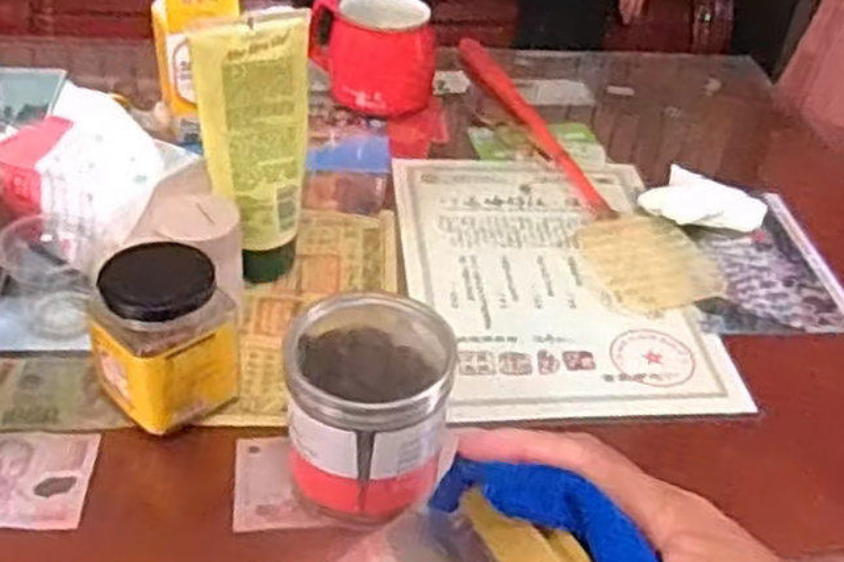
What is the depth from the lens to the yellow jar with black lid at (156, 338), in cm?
52.3
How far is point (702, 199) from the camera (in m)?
0.73
